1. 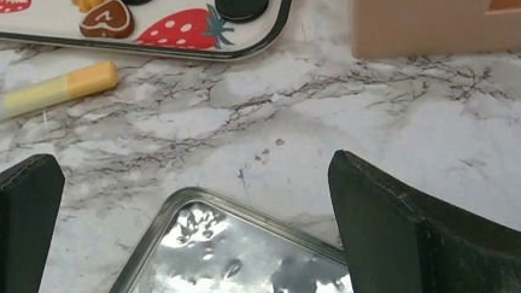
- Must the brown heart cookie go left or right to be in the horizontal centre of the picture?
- right
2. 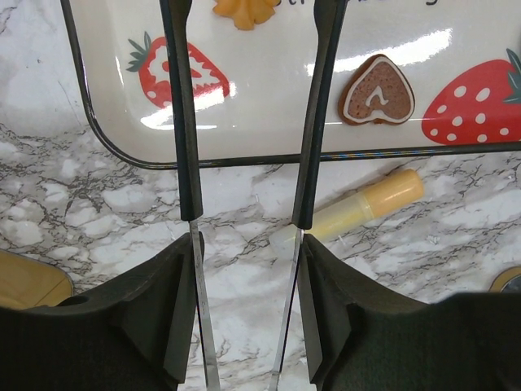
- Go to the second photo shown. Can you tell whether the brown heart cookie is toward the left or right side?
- right
